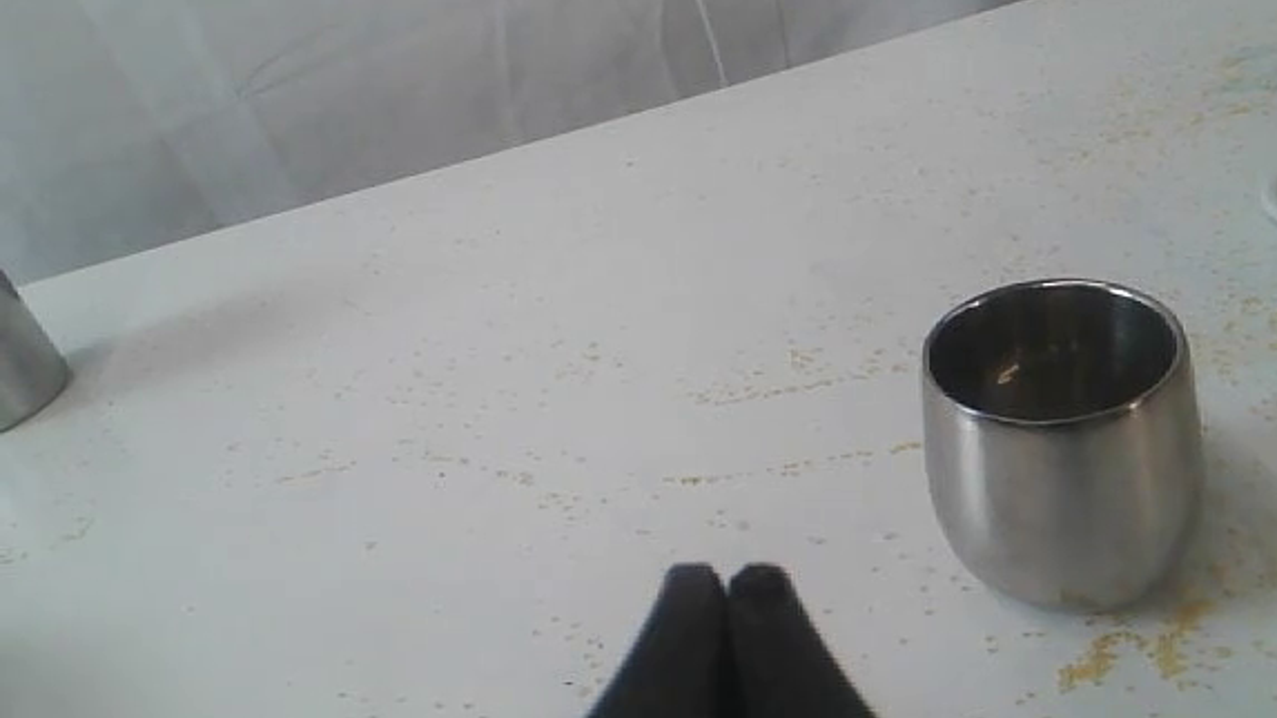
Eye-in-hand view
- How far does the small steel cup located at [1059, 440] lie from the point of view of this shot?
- approx. 27.2 centimetres
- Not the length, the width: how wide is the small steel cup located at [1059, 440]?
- approx. 7.0 centimetres
